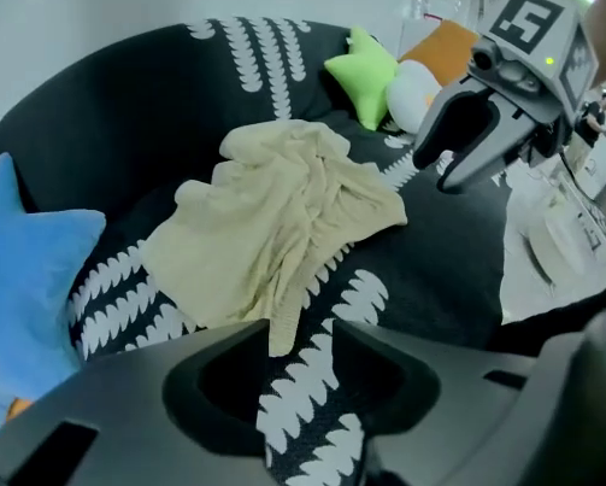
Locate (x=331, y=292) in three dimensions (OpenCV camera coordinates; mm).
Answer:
(31, 53, 191)

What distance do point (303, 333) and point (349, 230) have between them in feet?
0.434

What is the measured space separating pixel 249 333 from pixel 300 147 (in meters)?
0.306

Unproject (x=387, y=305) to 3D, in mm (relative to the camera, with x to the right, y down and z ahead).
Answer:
(92, 69, 185)

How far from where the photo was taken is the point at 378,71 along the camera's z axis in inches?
13.67

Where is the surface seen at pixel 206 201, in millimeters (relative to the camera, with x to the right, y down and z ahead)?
(-123, -52, 212)

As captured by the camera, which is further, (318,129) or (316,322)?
(318,129)

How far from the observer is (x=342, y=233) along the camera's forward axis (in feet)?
0.730

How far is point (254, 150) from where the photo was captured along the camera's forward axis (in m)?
0.289

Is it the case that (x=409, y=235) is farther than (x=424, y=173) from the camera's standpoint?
No

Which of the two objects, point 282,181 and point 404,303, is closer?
point 404,303

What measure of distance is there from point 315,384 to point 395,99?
1.837 ft

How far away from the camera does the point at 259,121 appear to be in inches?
13.38

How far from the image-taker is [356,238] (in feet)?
0.727

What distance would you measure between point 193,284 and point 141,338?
88 mm

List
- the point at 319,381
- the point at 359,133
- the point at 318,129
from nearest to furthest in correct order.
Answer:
1. the point at 319,381
2. the point at 318,129
3. the point at 359,133

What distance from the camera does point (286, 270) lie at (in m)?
0.176

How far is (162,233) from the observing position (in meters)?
0.201

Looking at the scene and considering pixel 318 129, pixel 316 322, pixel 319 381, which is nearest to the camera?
pixel 319 381

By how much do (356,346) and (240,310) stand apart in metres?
0.112

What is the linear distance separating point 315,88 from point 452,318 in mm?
555

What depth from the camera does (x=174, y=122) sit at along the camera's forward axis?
0.753 feet

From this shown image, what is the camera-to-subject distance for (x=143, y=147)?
0.700 ft
